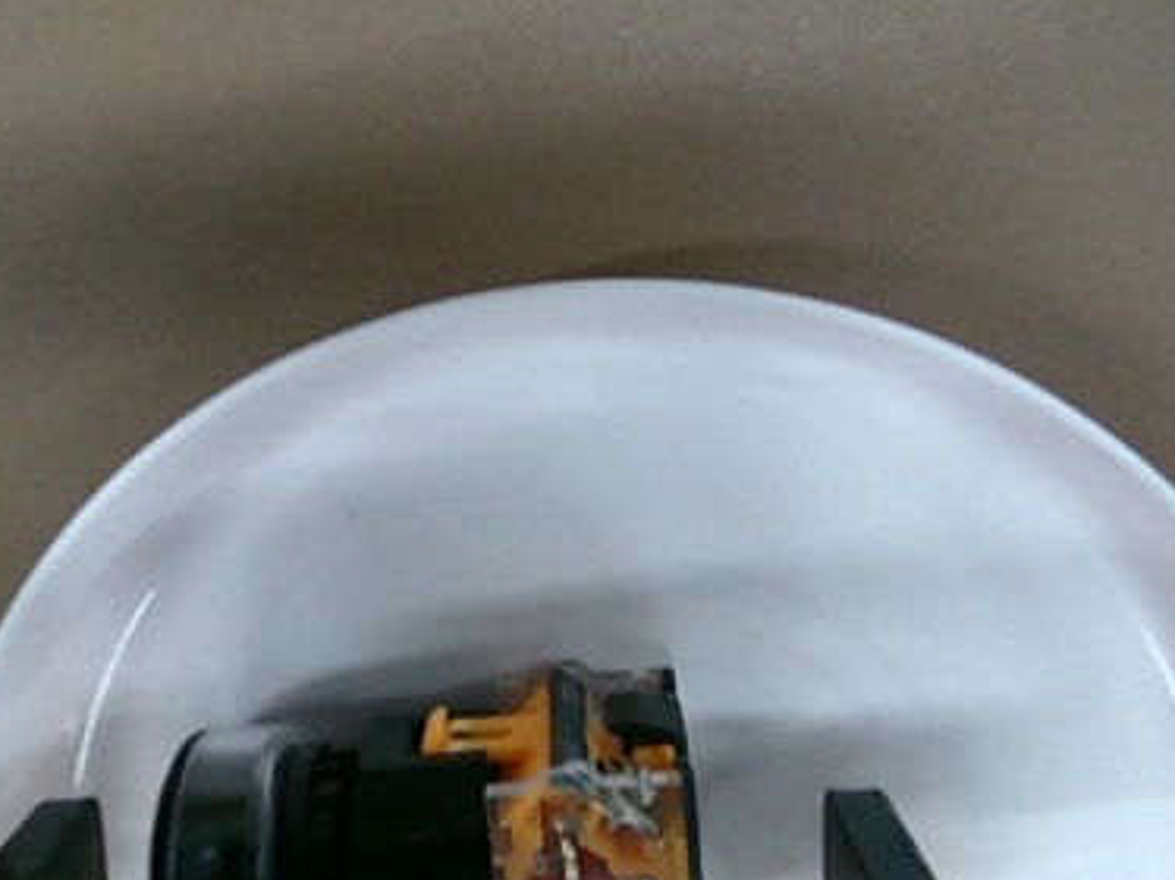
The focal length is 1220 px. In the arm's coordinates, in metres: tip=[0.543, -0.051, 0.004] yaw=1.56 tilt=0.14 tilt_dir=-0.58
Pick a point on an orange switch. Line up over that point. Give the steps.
Orange switch: at (444, 856)
Spot straight below the gripper: (463, 815)
Gap right in the picture: about 0.000 m
Gap up in the picture: about 0.005 m (measured in the arm's xy plane; from this camera angle, the point appears below the landing spot)
Picture right, in the arm's axes = (cos(yaw), sin(yaw)) = (cos(1.56), sin(1.56)) = (0.011, 1.000)
Picture up, in the arm's axes = (-sin(yaw), cos(yaw)) = (-1.000, 0.011)
Move = gap right * picture right + gap up * picture up = 0.000 * (0.011, 1.000) + 0.005 * (-1.000, 0.011) = (-0.005, 0.000) m
Target = tip + move = (0.543, -0.051) + (-0.005, 0.000) = (0.538, -0.051) m
Length of the move = sqrt((-0.005)^2 + 0.000^2) = 0.005 m
Lined up before the move (within 0.02 m)? 0.005 < 0.02, so yes
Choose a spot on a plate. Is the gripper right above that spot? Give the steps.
Plate: at (852, 526)
Spot straight below the gripper: (463, 815)
Gap right in the picture: about 0.052 m
Gap up in the picture: about 0.039 m
Picture right, in the arm's axes = (cos(yaw), sin(yaw)) = (cos(1.56), sin(1.56)) = (0.011, 1.000)
Picture up, in the arm's axes = (-sin(yaw), cos(yaw)) = (-1.000, 0.011)
Move = gap right * picture right + gap up * picture up = 0.052 * (0.011, 1.000) + 0.039 * (-1.000, 0.011) = (-0.038, 0.052) m
Target = tip + move = (0.543, -0.051) + (-0.038, 0.052) = (0.505, 0.001) m
Length of the move = sqrt((-0.038)^2 + 0.052^2) = 0.064 m
Lined up (within 0.02 m)? 0.064 >= 0.02, so no
